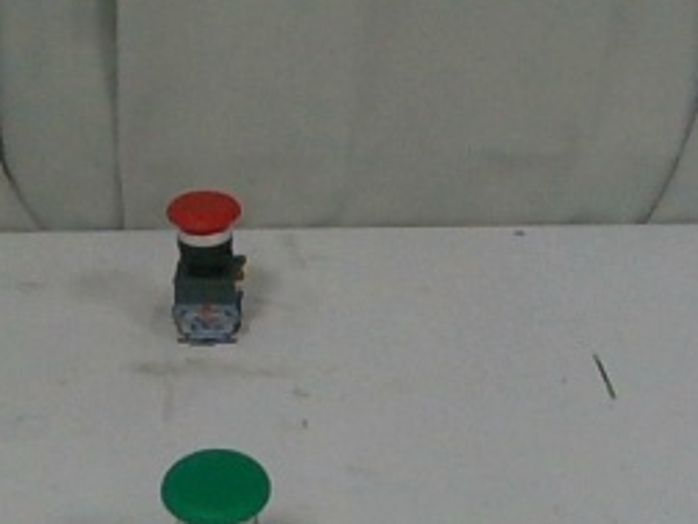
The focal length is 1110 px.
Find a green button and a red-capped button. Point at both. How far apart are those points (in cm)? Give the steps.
Green button: at (214, 492), depth ≈ 38.3 cm
Red-capped button: at (206, 214), depth ≈ 56.4 cm
Difference across the image ≈ 10.8 cm
Depth difference = 56.4 - 38.3 = 18.1 cm
Straight-line distance = √(difference across the image² + depth difference²) = √(10.8² + 18.1²) = 21.1 cm
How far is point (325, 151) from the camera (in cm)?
66.6
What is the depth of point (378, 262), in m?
0.670
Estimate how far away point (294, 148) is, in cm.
66.5
